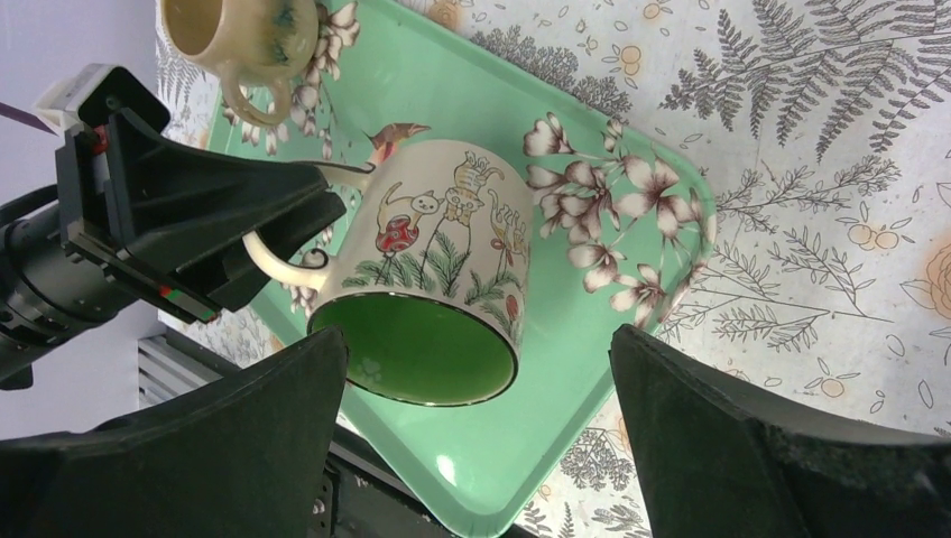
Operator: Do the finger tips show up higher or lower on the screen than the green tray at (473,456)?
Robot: Higher.
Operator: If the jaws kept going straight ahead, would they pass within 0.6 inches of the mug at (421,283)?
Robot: No.
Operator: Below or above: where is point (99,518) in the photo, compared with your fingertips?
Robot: Below.
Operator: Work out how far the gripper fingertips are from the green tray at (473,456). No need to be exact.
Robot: Roughly 10 inches.
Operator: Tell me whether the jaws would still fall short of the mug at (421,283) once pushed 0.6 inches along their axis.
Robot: Yes.
